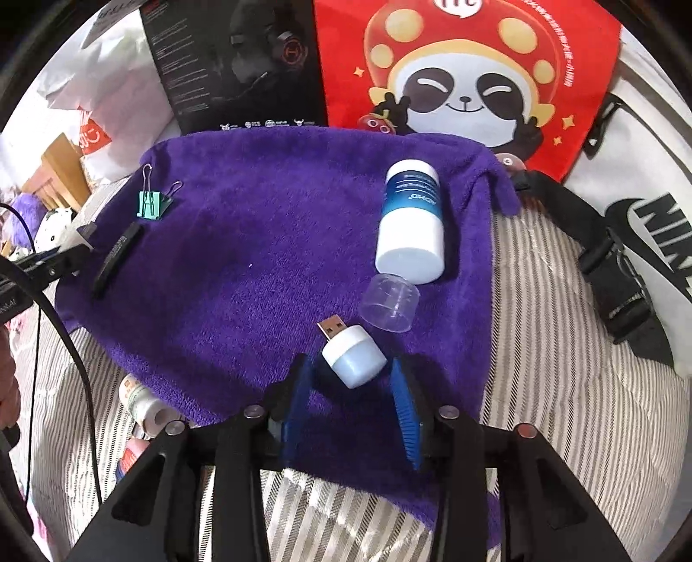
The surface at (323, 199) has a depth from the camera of 184 mm.
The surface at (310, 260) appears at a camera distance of 160 mm.
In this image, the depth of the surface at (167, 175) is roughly 218 mm.
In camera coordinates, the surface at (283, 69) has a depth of 171 mm.
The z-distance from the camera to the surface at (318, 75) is 174 mm.
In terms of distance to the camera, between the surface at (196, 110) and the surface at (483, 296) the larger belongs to the surface at (196, 110).
